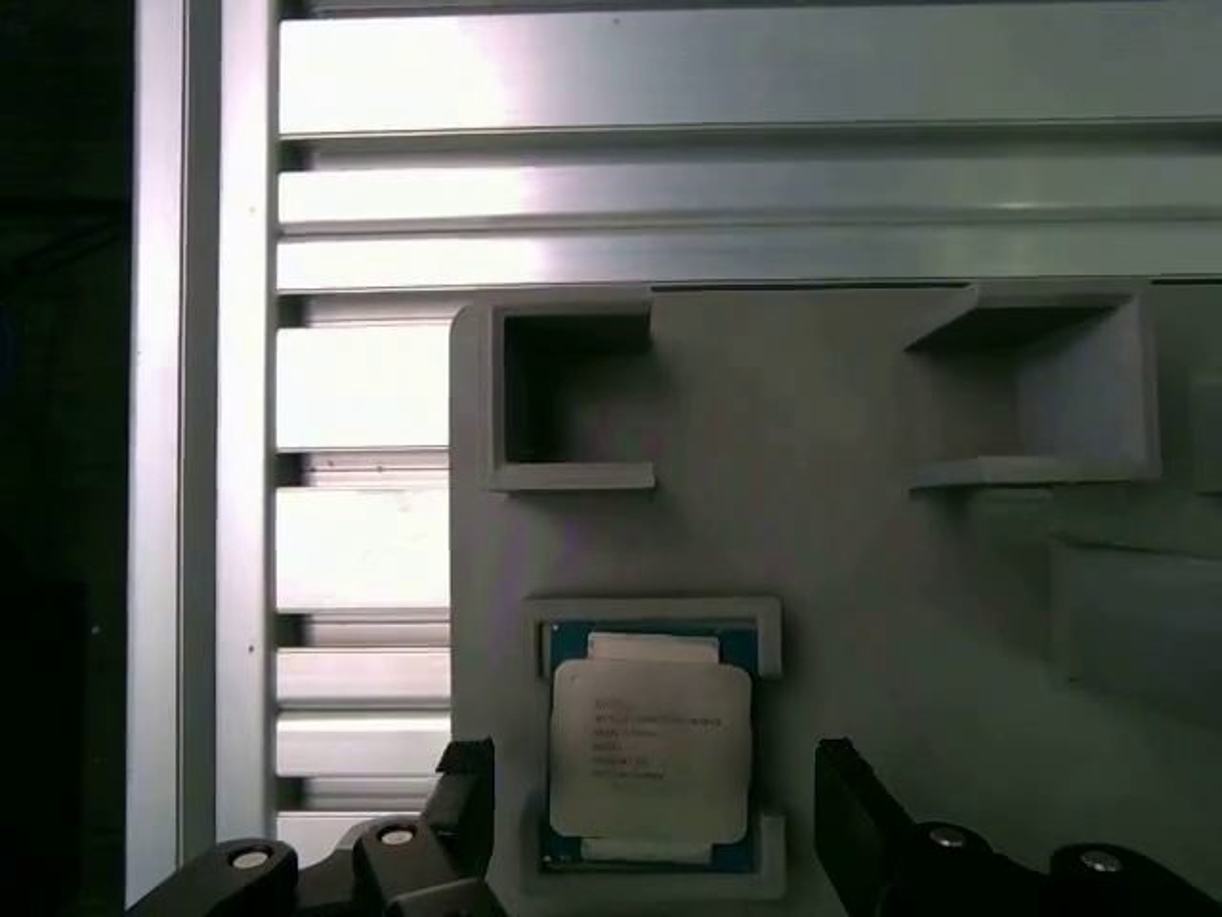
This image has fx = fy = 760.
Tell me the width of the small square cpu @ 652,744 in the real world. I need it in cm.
4.3
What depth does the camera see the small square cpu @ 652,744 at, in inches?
6.4
